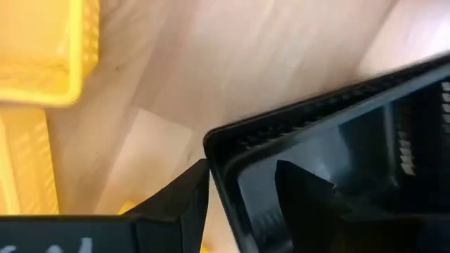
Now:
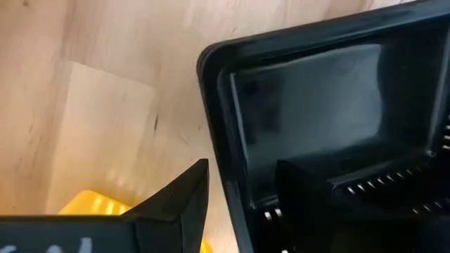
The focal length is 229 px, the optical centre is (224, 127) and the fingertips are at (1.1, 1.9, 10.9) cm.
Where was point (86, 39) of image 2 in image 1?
[151, 93]
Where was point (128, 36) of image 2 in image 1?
[180, 93]
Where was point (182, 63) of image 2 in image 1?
[214, 115]
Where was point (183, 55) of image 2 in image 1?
[216, 109]
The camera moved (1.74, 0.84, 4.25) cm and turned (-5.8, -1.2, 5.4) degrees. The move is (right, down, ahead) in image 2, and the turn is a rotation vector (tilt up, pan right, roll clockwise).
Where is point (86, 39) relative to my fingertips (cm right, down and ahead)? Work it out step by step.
Same point in image 1: (151, 93)
Lens distortion: small
With the camera's turn undone = (151, 93) rotated by (5.8, 1.2, -5.4) degrees = (151, 76)
Disparity in x = 151 - 86 = 65 px
Pixels from centre = 151 - 224 = -73 px
Depth = (focal length * move right - pixels from centre * move ahead) / disparity = (229 * 1.74 - (-73) * 4.25) / 65 = (398.46 - (-310.25)) / 65 = 708.71 / 65 = 10.9 cm
Right of the camera = (x - centre x) * depth / focal length = (86 - 224) * 10.9 / 229 = -6.6 cm
Down from the camera = (y - centre y) * depth / focal length = (39 - 127) * 10.9 / 229 = -4.2 cm
From the fingertips = (right, down, depth) - fingertips = (-6.6, -4.2, 10.9) - (1.1, 1.9, 10.9) = (-7.7, -6.1, 0.0) cm
Between the fingers? no
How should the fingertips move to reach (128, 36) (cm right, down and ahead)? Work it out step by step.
Same point in image 1: (180, 93)
Lens distortion: small
With the camera's turn undone = (180, 93) rotated by (5.8, 1.2, -5.4) degrees = (180, 73)
Disparity in x = 180 - 128 = 52 px
Pixels from centre = 180 - 224 = -44 px
Depth = (focal length * move right - pixels from centre * move ahead) / disparity = (229 * 1.74 - (-44) * 4.25) / 52 = (398.46 - (-187)) / 52 = 585.46 / 52 = 11.3 cm
Right of the camera = (x - centre x) * depth / focal length = (128 - 224) * 11.3 / 229 = -4.7 cm
Down from the camera = (y - centre y) * depth / focal length = (36 - 127) * 11.3 / 229 = -4.5 cm
From the fingertips = (right, down, depth) - fingertips = (-4.7, -4.5, 11.3) - (1.1, 1.9, 10.9) = (-5.8, -6.4, 0.4) cm
Between the fingers? no
